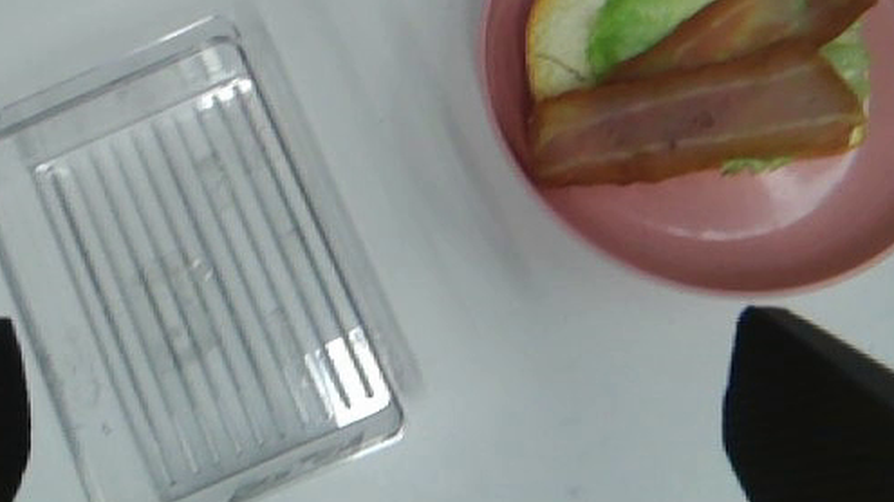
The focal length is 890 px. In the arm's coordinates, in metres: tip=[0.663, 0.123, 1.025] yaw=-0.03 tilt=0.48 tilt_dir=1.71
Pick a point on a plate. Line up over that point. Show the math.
Plate: at (795, 226)
Spot straight below the gripper: (416, 282)
Error right in the image ≈ 0.165 m
Error up in the image ≈ 0.028 m
Image right, in the arm's axes = (cos(yaw), sin(yaw)) = (cos(-0.03), sin(-0.03)) = (1.000, -0.030)
Image up, in the arm's axes = (-sin(yaw), cos(yaw)) = (0.030, 1.000)
Move = error right × image right + error up × image up = 0.165 × (1.000, -0.030) + 0.028 × (0.030, 1.000) = (0.166, 0.023) m
Target = tip + move = (0.663, 0.123) + (0.166, 0.023) = (0.829, 0.146) m
Length of the move = √(0.166² + 0.023²) = 0.168 m
Lined up before moving (within 0.02 m)? 0.168 ≥ 0.02, so no
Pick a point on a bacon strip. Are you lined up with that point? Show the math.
Bacon strip: at (770, 103)
Spot straight below the gripper: (416, 282)
Error right in the image ≈ 0.148 m
Error up in the image ≈ 0.078 m
Image right, in the arm's axes = (cos(yaw), sin(yaw)) = (cos(-0.03), sin(-0.03)) = (1.000, -0.030)
Image up, in the arm's axes = (-sin(yaw), cos(yaw)) = (0.030, 1.000)
Move = error right × image right + error up × image up = 0.148 × (1.000, -0.030) + 0.078 × (0.030, 1.000) = (0.150, 0.074) m
Target = tip + move = (0.663, 0.123) + (0.150, 0.074) = (0.813, 0.197) m
Length of the move = √(0.150² + 0.074²) = 0.167 m
Lined up (within 0.02 m)? 0.167 ≥ 0.02, so no
